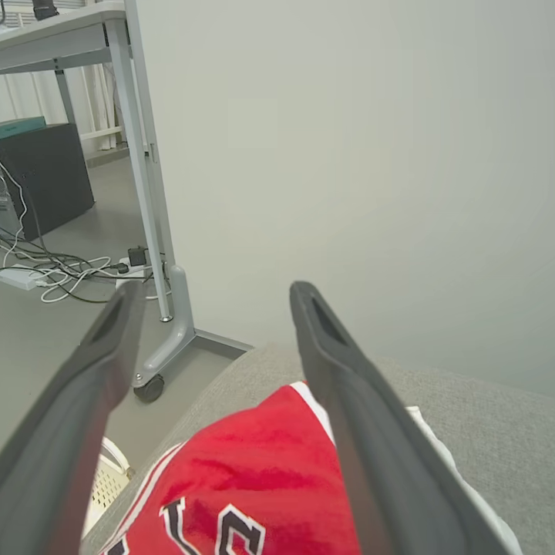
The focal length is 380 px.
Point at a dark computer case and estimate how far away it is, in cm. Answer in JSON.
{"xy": [41, 155], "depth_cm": 165.7}
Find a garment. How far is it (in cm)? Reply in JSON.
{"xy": [240, 494], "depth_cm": 18.2}
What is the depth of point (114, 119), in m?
3.106
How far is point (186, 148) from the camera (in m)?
0.703
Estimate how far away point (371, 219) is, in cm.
58.5
